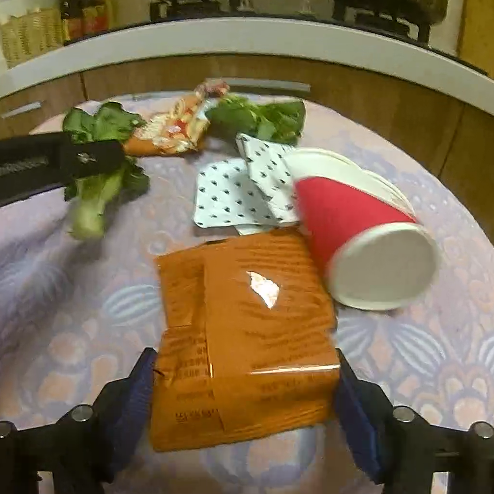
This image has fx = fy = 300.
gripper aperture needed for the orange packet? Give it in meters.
0.070 meters
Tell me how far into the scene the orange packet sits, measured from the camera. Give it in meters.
0.104 meters
